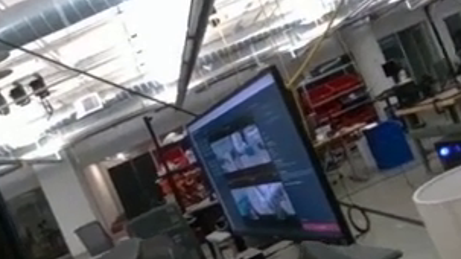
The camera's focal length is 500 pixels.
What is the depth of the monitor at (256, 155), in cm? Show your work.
Actual size ≈ 41.7 cm
Edge pixels: (230, 94), (292, 240)
Apparent size = √((292 - 230)² + (240 - 94)²) = 159 px
Depth = focal length · actual size / apparent size = 500 · 41.7 / 159 = 131.1 cm
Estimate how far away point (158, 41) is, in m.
5.306
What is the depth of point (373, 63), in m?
5.786
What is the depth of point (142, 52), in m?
5.324
